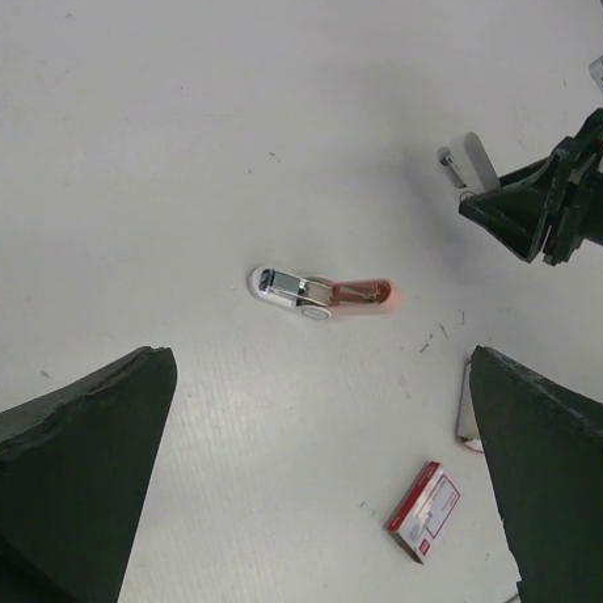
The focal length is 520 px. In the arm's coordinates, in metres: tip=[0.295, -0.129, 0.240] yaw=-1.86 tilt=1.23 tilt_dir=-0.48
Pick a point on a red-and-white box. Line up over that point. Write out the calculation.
Red-and-white box: at (417, 523)
Where the gripper would land: (160, 410)
Gap right in the picture ≈ 0.197 m
Gap up in the picture ≈ -0.076 m
Picture right, in the arm's axes = (cos(yaw), sin(yaw)) = (cos(-1.86), sin(-1.86)) = (-0.285, -0.958)
Picture up, in the arm's axes = (-sin(yaw), cos(yaw)) = (0.958, -0.285)
Move = gap right · picture right + gap up · picture up = 0.197 · (-0.285, -0.958) + (-0.076) · (0.958, -0.285) = (-0.129, -0.167) m
Target = tip + move = (0.295, -0.129) + (-0.129, -0.167) = (0.166, -0.296) m
Distance to move = √((-0.129)² + (-0.167)²) = 0.211 m
Lined up before the move (within 0.02 m)? 0.211 ≥ 0.02, so no
